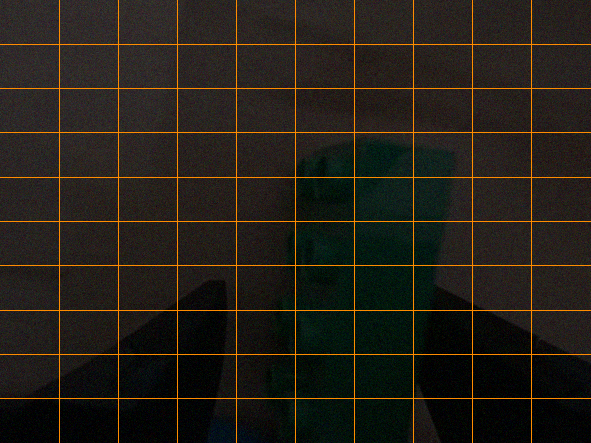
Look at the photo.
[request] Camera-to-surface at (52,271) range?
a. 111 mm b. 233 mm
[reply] a
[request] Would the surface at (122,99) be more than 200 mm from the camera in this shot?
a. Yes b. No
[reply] b
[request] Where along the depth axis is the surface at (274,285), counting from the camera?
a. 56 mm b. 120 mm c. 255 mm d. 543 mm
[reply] b
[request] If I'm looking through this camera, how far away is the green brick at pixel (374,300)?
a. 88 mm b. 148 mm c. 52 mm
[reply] a
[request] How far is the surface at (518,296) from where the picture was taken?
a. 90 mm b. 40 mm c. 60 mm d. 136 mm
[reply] d
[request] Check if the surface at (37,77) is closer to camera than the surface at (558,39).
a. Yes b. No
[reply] a
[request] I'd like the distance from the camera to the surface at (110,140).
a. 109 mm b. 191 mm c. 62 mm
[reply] a
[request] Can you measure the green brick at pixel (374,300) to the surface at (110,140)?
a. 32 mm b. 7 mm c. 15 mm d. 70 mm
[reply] d
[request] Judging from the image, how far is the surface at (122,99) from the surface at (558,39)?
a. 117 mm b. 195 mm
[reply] a
